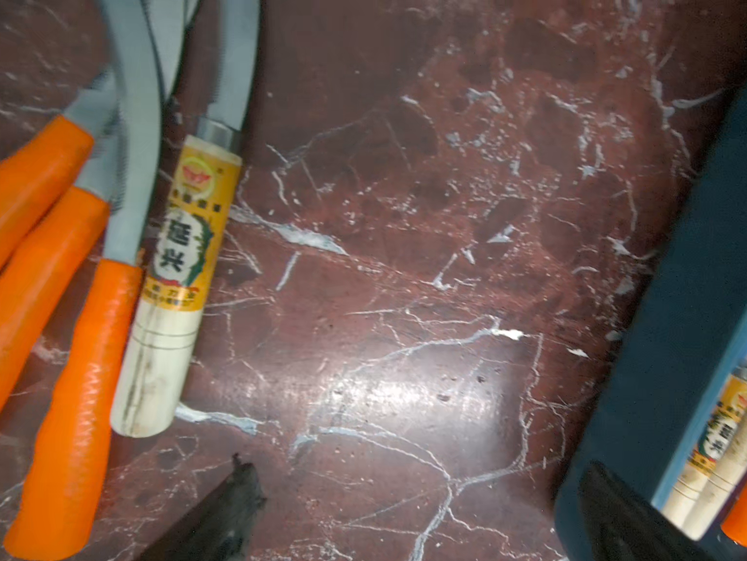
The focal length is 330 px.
Reading the picture downward from its upper edge, which comes last, the orange-handled sickle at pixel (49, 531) or the orange handle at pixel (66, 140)?
the orange-handled sickle
Reading the picture as a north-up map, is the orange-handled sickle further south than the orange handle?
yes
